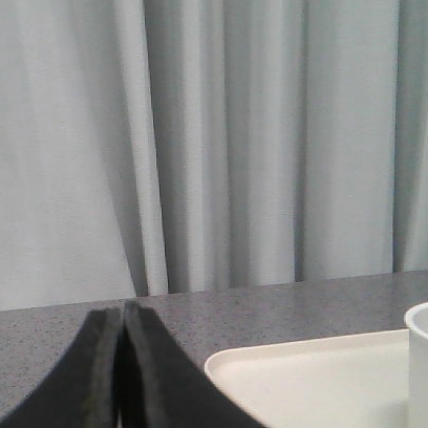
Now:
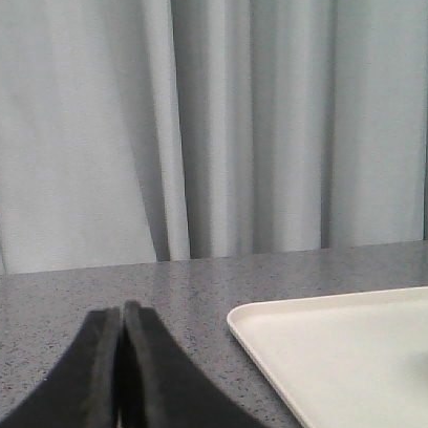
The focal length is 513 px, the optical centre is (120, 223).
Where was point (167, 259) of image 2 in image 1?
[145, 294]
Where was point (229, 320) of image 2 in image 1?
[206, 368]
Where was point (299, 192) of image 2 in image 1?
[273, 227]
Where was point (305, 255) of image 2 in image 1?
[280, 289]
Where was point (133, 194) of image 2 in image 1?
[112, 231]
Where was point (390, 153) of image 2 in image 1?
[360, 189]
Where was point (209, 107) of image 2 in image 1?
[185, 145]
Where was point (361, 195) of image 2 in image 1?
[333, 229]
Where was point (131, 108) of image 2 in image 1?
[110, 146]
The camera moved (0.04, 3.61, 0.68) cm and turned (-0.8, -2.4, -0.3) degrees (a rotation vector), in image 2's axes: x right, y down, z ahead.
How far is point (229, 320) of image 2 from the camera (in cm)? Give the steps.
Match in image 1: (206, 368)
Lens distortion: small
With the camera's turn undone = (206, 368) rotated by (0.8, 2.4, 0.3) degrees = (227, 362)
Shift in y = 362 − 320 = 42 px
Pixels from centre = 362 − 223 = 139 px
Depth = (focal length × move down − pixels from centre × move ahead) ÷ shift = (513 × 3.61 − 139 × 0.68) ÷ 42 = (1851.93 − 94.52) ÷ 42 = 1757.41 ÷ 42 = 41.8 cm
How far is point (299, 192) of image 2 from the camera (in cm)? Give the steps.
Match in image 1: (273, 227)
Lens distortion: small
With the camera's turn undone = (273, 227) rotated by (0.8, 2.4, 0.3) degrees = (297, 221)
Shift in y = 221 − 192 = 29 px
Pixels from centre = 221 − 223 = -2 px
Depth = (focal length × move down − pixels from centre × move ahead) ÷ shift = (513 × 3.61 − (-2) × 0.68) ÷ 29 = (1851.93 − (-1.36)) ÷ 29 = 1853.29 ÷ 29 = 63.9 cm
